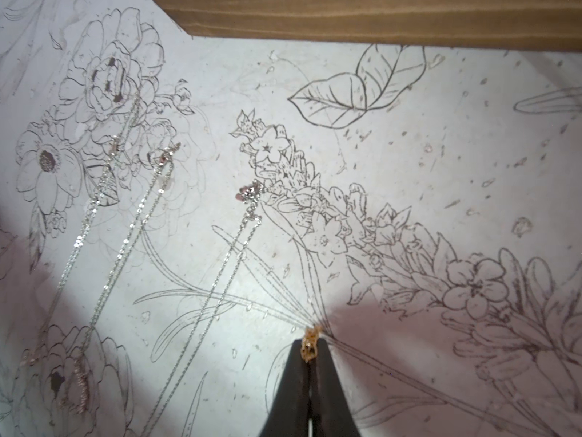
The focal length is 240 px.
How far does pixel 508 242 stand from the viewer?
0.09 m

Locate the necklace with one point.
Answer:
(309, 341)

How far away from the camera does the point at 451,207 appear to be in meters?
0.10

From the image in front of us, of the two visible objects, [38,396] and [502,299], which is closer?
[502,299]

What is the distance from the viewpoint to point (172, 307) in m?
0.15

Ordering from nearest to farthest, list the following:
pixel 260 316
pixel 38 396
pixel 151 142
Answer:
pixel 260 316 < pixel 151 142 < pixel 38 396

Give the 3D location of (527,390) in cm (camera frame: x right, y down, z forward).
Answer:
(8.4, 5.7, 8.2)

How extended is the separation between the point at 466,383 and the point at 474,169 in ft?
0.25

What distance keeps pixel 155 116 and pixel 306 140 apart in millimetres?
108

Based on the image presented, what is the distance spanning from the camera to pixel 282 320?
121 mm

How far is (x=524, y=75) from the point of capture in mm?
88

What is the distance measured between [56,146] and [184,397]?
20.3 centimetres

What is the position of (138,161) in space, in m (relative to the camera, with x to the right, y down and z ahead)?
(-0.100, -0.035, 0.168)

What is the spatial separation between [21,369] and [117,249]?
0.13m

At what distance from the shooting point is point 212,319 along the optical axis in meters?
0.14

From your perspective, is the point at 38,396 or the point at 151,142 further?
the point at 38,396

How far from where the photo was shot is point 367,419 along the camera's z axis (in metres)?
0.10

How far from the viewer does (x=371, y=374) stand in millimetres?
103
